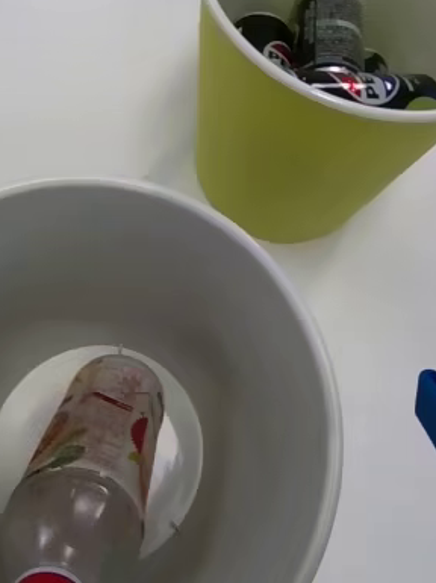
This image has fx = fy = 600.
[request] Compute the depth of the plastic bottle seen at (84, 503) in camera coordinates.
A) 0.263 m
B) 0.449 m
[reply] A
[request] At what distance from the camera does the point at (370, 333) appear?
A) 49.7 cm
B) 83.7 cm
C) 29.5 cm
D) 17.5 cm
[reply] A
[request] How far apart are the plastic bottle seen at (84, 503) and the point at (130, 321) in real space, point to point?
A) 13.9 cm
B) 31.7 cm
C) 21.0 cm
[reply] A
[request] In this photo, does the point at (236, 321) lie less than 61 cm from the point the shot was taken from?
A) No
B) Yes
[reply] B
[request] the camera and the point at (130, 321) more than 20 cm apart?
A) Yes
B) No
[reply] A
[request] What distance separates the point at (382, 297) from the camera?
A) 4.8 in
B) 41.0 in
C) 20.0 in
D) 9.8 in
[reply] C
